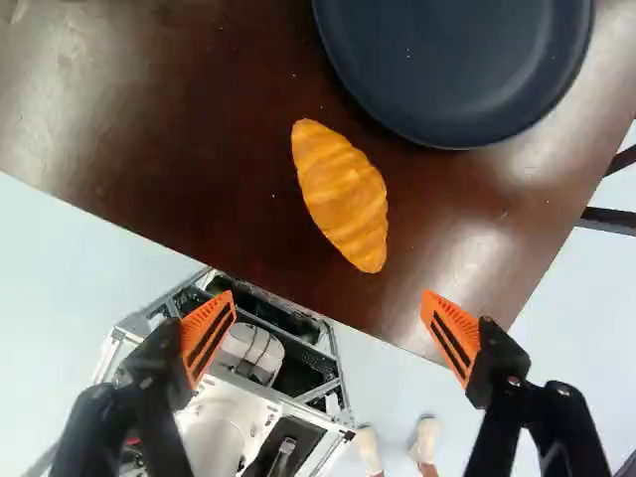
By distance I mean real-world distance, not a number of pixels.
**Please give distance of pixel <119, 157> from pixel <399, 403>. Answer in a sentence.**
From pixel <119, 157> to pixel <399, 403> it is 146.8 cm.

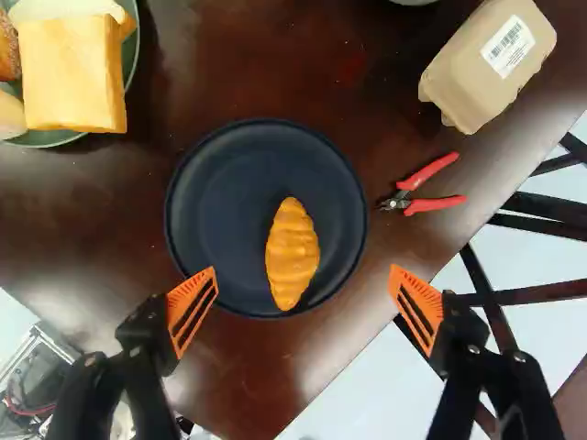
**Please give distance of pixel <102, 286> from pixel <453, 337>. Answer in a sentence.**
From pixel <102, 286> to pixel <453, 337> it is 40.1 cm.

